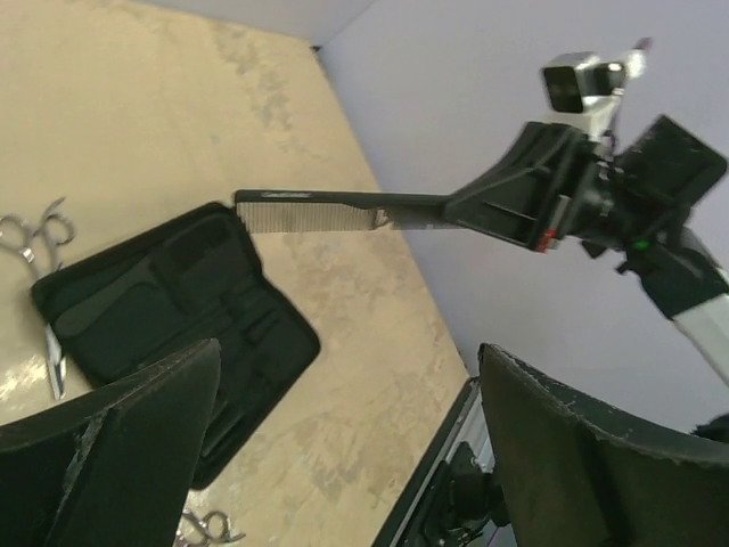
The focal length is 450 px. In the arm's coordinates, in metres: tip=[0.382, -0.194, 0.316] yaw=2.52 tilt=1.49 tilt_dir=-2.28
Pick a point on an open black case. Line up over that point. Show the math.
Open black case: at (171, 308)
Going straight down, the gripper lands at: (45, 474)
Error right in the image ≈ 0.045 m
Error up in the image ≈ 0.149 m
Image right, in the arm's axes = (cos(yaw), sin(yaw)) = (cos(2.52), sin(2.52)) = (-0.813, 0.582)
Image up, in the arm's axes = (-sin(yaw), cos(yaw)) = (-0.582, -0.813)
Move = error right × image right + error up × image up = 0.045 × (-0.813, 0.582) + 0.149 × (-0.582, -0.813) = (-0.123, -0.095) m
New position = tip + move = (0.382, -0.194) + (-0.123, -0.095) = (0.259, -0.289) m
Distance to move = √((-0.123)² + (-0.095)²) = 0.155 m
Lined up before the move (within 0.02 m)? 0.155 ≥ 0.02, so no
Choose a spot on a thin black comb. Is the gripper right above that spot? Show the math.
Thin black comb: at (325, 212)
Going straight down, the gripper lands at: (45, 474)
Error right in the image ≈ 0.051 m
Error up in the image ≈ 0.146 m
Image right, in the arm's axes = (cos(yaw), sin(yaw)) = (cos(2.52), sin(2.52)) = (-0.813, 0.582)
Image up, in the arm's axes = (-sin(yaw), cos(yaw)) = (-0.582, -0.813)
Move = error right × image right + error up × image up = 0.051 × (-0.813, 0.582) + 0.146 × (-0.582, -0.813) = (-0.126, -0.089) m
New position = tip + move = (0.382, -0.194) + (-0.126, -0.089) = (0.256, -0.283) m
Distance to move = √((-0.126)² + (-0.089)²) = 0.154 m
Lined up (within 0.02 m)? 0.154 ≥ 0.02, so no
